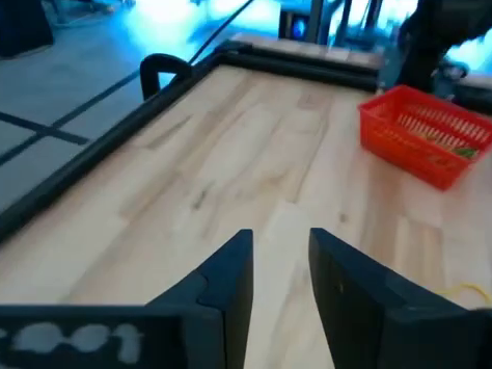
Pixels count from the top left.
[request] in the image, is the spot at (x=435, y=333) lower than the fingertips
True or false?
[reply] true
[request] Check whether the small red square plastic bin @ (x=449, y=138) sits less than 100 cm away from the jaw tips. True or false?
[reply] true
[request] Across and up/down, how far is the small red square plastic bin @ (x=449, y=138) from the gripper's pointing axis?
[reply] right by 25.5 cm, down by 4.0 cm
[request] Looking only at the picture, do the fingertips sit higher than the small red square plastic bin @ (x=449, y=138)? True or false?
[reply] false
